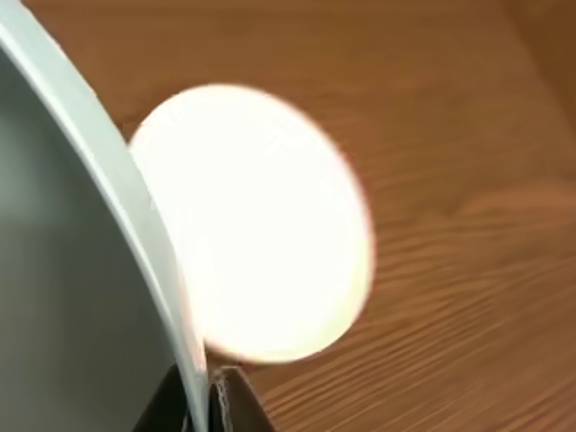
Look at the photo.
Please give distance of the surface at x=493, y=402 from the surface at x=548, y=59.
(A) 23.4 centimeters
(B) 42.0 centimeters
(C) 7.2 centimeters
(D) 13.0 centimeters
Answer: (B)
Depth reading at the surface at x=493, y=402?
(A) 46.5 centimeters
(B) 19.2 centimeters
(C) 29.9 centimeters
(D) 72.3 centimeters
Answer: (A)
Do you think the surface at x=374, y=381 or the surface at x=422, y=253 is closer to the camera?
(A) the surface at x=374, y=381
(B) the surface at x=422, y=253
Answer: (A)
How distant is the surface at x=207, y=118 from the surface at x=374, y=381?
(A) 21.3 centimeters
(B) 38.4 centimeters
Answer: (A)
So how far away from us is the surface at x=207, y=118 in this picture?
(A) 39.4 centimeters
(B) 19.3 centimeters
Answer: (A)
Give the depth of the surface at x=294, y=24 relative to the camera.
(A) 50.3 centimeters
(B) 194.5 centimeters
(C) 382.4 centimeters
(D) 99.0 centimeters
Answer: (A)
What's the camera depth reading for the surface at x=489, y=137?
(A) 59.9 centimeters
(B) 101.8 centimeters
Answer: (A)
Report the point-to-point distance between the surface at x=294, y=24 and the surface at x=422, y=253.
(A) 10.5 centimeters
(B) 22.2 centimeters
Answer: (B)
